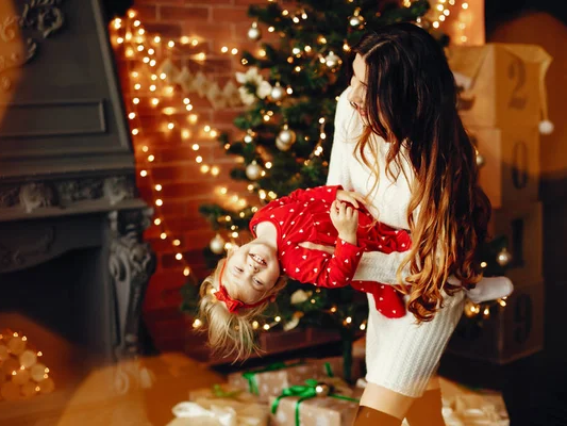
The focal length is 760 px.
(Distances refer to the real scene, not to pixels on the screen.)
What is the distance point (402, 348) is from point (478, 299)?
0.24 metres

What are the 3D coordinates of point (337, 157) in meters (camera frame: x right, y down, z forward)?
(0.14, -0.15, 2.02)

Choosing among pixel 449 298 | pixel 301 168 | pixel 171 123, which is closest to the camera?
pixel 449 298

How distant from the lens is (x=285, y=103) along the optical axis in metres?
3.00

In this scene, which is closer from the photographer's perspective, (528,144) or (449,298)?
(449,298)

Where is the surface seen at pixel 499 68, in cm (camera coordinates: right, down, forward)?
(101, -68, 359)

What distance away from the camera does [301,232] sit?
1.79 meters

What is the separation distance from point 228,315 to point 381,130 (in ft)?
1.98

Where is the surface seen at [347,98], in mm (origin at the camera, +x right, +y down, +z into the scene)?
(160, -286, 1914)

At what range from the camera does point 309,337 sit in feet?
13.3

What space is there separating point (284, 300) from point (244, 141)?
2.18 feet

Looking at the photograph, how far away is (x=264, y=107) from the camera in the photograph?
9.80ft

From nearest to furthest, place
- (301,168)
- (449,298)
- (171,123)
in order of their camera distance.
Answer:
(449,298) < (301,168) < (171,123)

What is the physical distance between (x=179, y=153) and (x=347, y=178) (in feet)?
5.61

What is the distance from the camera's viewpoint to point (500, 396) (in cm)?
291

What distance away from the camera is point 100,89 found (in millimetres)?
2917

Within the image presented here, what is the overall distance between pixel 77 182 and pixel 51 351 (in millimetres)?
887

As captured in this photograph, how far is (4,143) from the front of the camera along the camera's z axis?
108 inches

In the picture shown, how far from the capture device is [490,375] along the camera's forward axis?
3585 mm

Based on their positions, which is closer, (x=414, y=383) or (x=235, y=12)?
(x=414, y=383)

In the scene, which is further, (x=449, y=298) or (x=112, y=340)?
(x=112, y=340)

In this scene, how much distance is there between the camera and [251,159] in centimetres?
306

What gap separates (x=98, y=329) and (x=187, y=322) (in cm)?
58
